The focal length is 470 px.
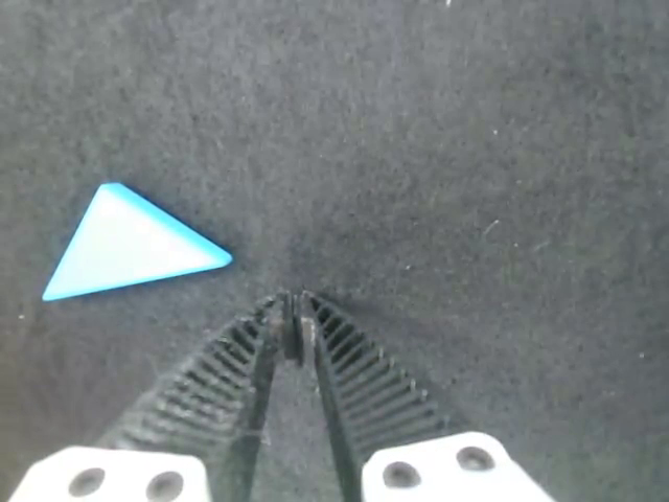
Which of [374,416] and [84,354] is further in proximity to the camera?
[84,354]

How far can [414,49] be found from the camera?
10.9cm

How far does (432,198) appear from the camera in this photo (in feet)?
0.379

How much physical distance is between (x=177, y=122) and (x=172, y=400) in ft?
0.213

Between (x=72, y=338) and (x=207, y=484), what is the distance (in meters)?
0.078

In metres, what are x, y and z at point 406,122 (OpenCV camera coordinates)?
(0.018, -0.029, 0.112)

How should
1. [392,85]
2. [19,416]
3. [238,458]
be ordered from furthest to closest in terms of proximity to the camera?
[19,416] → [392,85] → [238,458]

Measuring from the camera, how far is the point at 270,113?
114 millimetres

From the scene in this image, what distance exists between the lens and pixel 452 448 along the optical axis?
0.075 m

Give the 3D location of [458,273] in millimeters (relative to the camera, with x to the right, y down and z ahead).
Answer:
(33, 7, 119)

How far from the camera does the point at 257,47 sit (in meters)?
0.111

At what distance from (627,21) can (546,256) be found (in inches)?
2.19

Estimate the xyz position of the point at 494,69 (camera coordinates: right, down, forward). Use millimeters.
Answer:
(38, -40, 109)

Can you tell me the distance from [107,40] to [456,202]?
0.091m

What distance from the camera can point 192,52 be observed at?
0.368 feet

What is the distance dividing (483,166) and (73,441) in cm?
13.4

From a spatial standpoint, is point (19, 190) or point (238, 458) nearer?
point (238, 458)

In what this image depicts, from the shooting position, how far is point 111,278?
115 mm

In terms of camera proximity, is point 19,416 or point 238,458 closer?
point 238,458

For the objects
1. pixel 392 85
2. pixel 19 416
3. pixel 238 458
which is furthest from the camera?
pixel 19 416

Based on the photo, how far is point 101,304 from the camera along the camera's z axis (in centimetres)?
12.6

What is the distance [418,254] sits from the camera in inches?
4.67

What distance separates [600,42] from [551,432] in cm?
9.7
